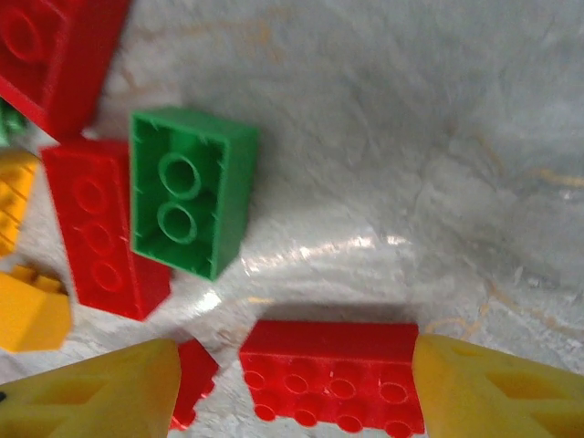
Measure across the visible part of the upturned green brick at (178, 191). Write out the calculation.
Actual size ≈ 3.7 cm
Opposite edges: (131, 183), (249, 203)
Size in the image = √((249 - 131)² + (203 - 183)²) = 120 px
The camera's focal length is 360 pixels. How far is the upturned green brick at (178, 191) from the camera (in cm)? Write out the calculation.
Depth = focal length · actual size / size in the image = 360 · 3.7 / 120 = 11.1 cm
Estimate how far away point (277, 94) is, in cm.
10.8
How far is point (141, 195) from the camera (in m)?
0.112
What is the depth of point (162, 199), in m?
0.118
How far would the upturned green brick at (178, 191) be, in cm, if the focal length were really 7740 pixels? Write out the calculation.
Depth = focal length · actual size / size in the image = 7740 · 3.7 / 120 = 238.7 cm
